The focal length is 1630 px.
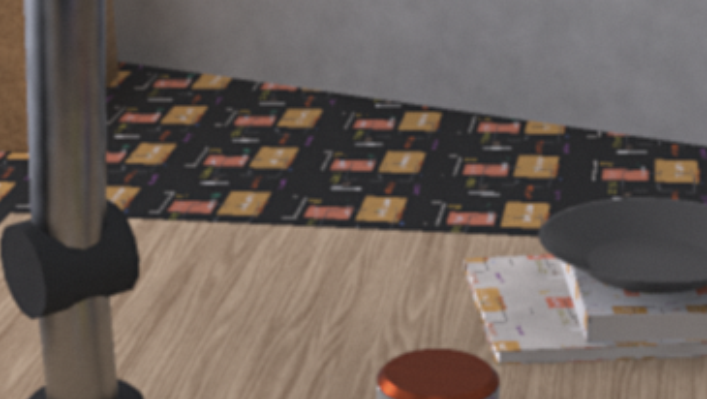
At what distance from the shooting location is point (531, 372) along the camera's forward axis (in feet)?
3.79

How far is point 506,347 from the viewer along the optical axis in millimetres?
1169

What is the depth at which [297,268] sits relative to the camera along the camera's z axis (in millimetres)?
1339

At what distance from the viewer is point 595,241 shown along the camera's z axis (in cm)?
127.5

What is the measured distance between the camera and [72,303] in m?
1.00

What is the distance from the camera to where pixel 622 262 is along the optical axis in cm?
124.1
